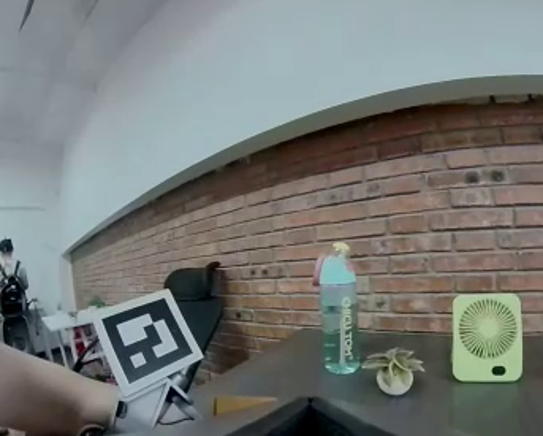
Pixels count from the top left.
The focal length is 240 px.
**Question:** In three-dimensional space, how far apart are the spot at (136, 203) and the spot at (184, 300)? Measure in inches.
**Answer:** roughly 30.2 inches

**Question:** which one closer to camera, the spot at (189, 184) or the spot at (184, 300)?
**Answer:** the spot at (184, 300)

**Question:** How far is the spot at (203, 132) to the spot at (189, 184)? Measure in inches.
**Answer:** roughly 13.2 inches

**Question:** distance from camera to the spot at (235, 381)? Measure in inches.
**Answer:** roughly 17.1 inches

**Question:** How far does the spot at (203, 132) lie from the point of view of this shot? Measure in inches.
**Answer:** roughly 39.8 inches

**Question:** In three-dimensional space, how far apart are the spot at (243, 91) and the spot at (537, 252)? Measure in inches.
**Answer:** roughly 42.4 inches

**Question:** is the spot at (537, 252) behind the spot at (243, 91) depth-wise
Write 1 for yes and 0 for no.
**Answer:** 0

